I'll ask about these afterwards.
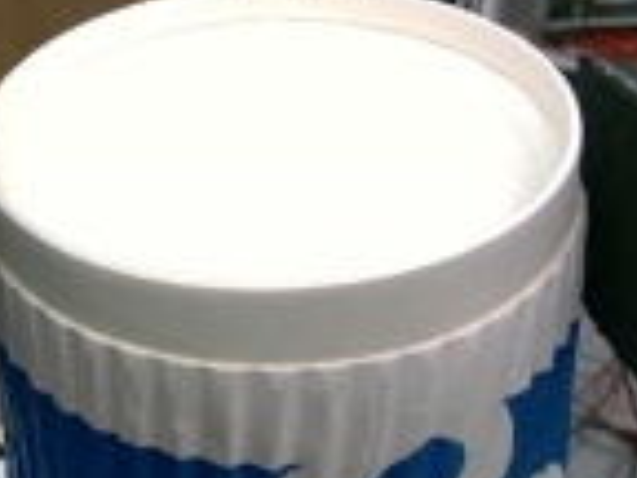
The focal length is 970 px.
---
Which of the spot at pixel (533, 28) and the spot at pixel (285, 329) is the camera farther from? spot at pixel (533, 28)
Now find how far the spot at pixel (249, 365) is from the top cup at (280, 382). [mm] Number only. 3
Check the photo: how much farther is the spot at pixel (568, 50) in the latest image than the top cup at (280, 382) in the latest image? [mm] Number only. 2764
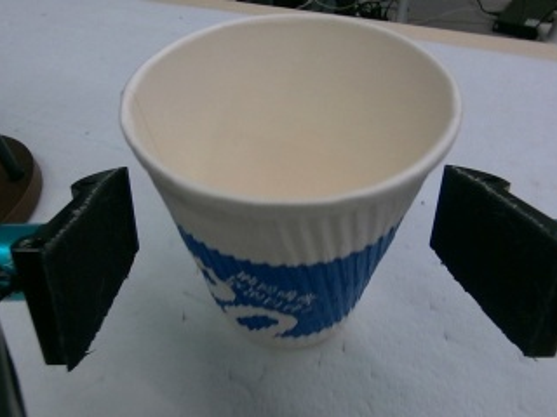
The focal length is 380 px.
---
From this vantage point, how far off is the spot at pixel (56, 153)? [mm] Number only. 215
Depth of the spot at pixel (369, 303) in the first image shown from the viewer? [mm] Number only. 76
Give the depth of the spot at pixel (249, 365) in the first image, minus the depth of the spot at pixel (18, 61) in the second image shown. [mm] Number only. -220
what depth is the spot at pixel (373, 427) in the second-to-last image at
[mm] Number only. 80
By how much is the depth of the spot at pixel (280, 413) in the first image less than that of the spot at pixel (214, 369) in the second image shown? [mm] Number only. 55
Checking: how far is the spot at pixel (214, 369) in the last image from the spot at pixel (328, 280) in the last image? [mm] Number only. 68
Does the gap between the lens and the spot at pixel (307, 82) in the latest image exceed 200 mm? No
